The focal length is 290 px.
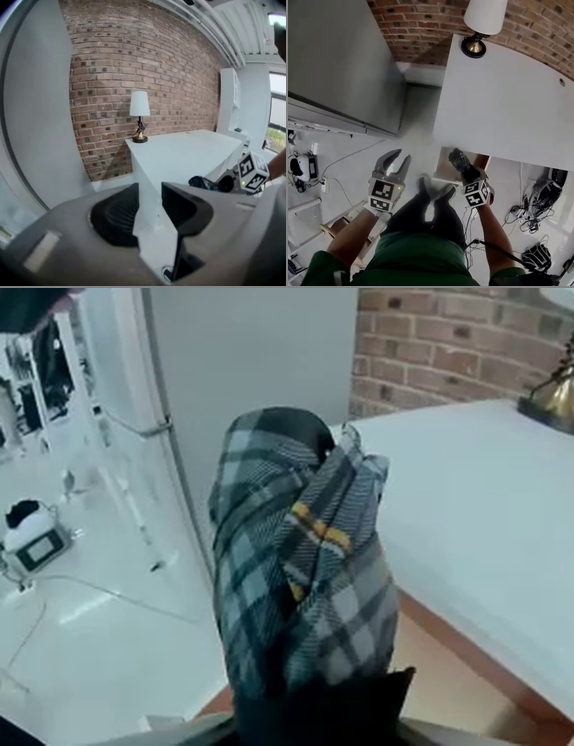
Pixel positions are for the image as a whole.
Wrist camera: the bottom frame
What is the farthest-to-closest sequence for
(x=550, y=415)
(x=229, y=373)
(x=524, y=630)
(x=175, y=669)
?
(x=175, y=669) > (x=229, y=373) > (x=550, y=415) > (x=524, y=630)

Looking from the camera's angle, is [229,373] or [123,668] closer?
[229,373]

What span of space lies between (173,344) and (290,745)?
0.563 metres

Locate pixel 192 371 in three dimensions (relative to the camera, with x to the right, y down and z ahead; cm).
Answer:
(-16.7, -26.1, 50.3)

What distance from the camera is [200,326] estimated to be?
0.474m

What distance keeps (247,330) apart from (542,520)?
1.865ft

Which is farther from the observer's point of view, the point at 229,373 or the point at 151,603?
the point at 151,603

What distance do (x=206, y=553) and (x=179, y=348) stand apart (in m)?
0.428

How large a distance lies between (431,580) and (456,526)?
5.1 cm

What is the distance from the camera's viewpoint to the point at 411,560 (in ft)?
0.429

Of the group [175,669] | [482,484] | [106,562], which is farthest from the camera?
[106,562]

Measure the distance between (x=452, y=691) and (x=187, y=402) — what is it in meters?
0.608

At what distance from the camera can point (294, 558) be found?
0.307 ft

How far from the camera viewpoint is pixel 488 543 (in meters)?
0.139

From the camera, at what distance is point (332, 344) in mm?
664

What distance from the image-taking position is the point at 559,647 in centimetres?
8.4

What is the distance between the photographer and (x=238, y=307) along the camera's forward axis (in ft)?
1.628

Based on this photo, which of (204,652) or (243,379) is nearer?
(243,379)

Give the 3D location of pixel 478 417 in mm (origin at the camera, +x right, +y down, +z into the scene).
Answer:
(258, -148, 353)

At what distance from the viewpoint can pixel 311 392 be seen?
0.694 m

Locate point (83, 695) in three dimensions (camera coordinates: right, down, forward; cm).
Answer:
(-69.3, 55.0, 75.3)

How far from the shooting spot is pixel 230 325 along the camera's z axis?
0.505 metres

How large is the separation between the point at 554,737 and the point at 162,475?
2.243 feet
